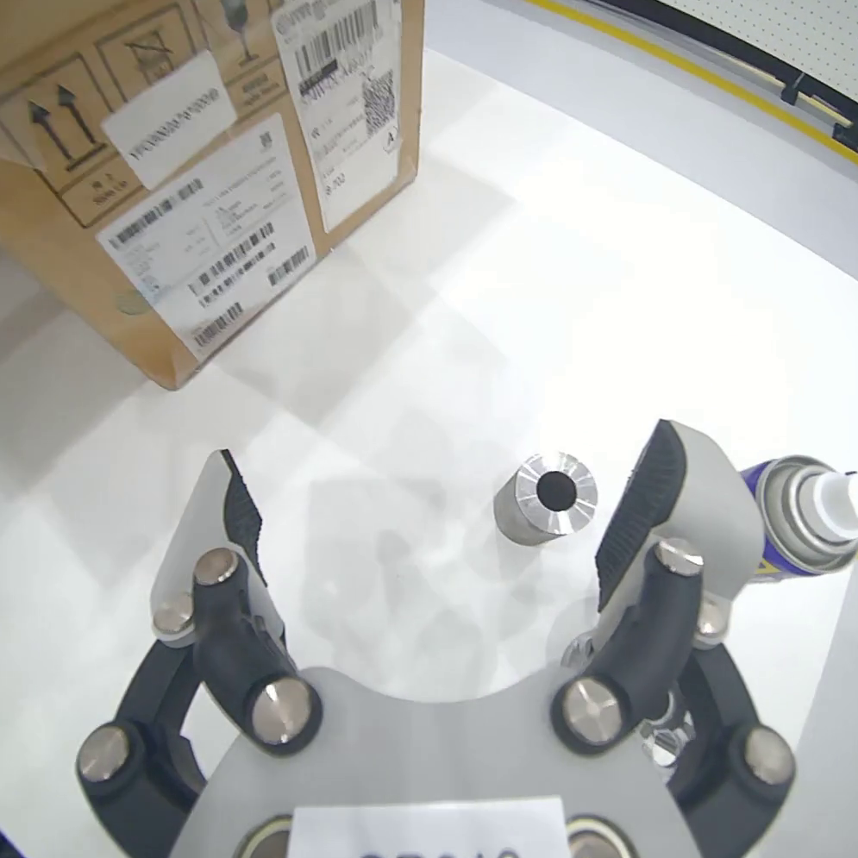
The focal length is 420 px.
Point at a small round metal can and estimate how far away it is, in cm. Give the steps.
Location: (797, 549)
Edges: (795, 456), (809, 575)
Size in pixels = √((809 − 795)² + (575 − 456)²) = 120 px
True size ≈ 4.2 cm
Distance = focal length × true size / size in pixels = 420 × 4.2 / 120 = 14.7 cm
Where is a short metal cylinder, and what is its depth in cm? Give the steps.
Location: (551, 495)
Edges: (530, 457), (558, 537)
Size in pixels = √((558 − 530)² + (537 − 457)²) = 85 px
True size ≈ 3.6 cm
Distance = focal length × true size / size in pixels = 420 × 3.6 / 85 = 17.8 cm
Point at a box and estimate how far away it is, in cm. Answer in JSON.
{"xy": [172, 153], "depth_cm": 15.9}
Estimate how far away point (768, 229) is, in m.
0.322
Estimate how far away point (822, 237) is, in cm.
127.8
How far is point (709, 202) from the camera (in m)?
0.328
